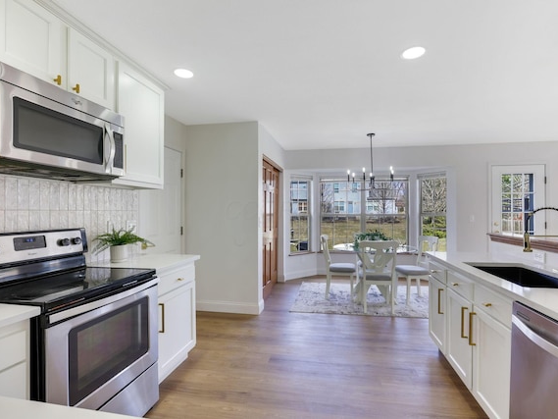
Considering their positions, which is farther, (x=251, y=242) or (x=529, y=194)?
(x=529, y=194)

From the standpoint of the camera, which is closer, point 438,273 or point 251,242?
point 438,273

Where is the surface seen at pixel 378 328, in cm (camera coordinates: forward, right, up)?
(318, 107, -127)

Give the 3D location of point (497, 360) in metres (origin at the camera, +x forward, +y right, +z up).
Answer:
(1.55, 1.16, -0.80)

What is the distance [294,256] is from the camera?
18.4 feet

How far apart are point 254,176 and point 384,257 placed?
189cm

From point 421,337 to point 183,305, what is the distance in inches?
91.0

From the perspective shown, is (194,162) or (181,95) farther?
(194,162)

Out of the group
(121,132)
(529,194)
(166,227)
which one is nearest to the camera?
(121,132)

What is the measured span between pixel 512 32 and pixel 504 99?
137cm

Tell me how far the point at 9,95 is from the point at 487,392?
2.82 m

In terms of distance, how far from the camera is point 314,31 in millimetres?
1842

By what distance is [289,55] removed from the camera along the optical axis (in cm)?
213

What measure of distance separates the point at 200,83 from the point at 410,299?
3793 millimetres

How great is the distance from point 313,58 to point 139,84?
134cm

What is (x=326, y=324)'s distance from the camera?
3.29 meters

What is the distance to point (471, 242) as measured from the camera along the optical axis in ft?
15.8

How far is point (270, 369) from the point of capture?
2.38 m

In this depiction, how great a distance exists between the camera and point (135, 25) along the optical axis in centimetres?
182

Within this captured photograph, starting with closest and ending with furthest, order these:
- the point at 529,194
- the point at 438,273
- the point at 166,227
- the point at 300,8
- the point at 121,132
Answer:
1. the point at 300,8
2. the point at 121,132
3. the point at 438,273
4. the point at 166,227
5. the point at 529,194

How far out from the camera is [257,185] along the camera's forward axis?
360 cm

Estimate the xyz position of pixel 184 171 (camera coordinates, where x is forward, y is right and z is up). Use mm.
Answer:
(3758, -1171, 478)

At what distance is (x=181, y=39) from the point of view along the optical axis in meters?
1.96
